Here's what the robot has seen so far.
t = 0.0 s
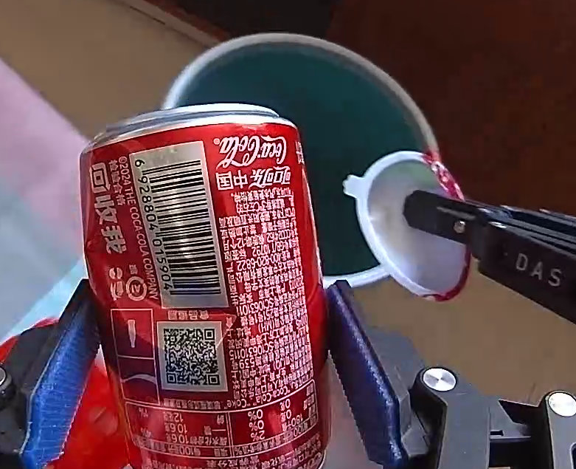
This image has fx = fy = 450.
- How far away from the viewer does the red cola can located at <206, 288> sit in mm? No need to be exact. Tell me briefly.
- 88 mm, roughly.
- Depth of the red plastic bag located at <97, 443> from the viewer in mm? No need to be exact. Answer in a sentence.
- Its depth is about 158 mm.
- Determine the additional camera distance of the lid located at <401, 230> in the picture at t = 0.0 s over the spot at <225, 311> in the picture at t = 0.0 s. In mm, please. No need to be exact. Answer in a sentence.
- The lid located at <401, 230> in the picture at t = 0.0 s sits 141 mm further back.
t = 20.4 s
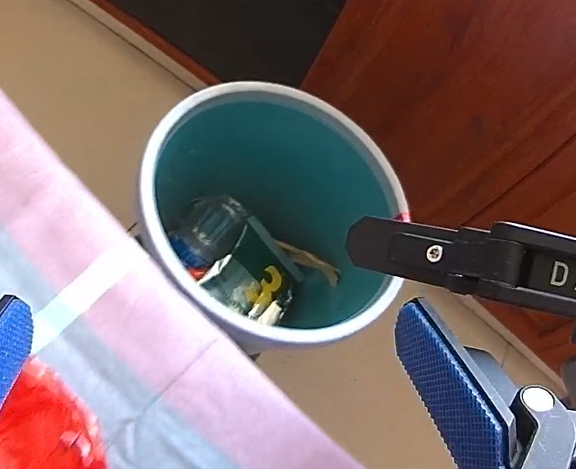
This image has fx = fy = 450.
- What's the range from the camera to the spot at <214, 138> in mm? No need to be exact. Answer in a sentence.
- It's about 422 mm away.
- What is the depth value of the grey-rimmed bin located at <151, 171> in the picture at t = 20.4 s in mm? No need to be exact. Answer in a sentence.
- It's 316 mm away.
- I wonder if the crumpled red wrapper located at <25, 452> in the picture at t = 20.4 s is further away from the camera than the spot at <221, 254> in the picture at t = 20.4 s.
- nope
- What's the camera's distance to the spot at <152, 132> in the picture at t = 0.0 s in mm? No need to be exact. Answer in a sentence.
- The depth is 85 mm.
